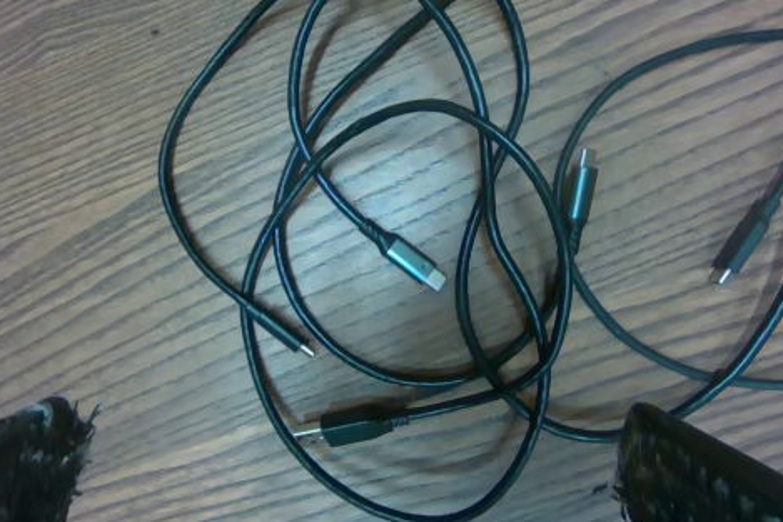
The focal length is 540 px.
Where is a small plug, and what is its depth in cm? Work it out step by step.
Location: (752, 227)
Opposite edges: (714, 283), (771, 200)
Span in the image = √((771 − 714)² + (283 − 200)²) = 101 px
Actual span ≈ 4.0 cm
Distance from the camera = focal length × actual span ÷ span in the image = 540 × 4.0 ÷ 101 = 21.4 cm
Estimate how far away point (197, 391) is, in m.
0.246
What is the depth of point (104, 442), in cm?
25.0
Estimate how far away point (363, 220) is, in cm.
23.7
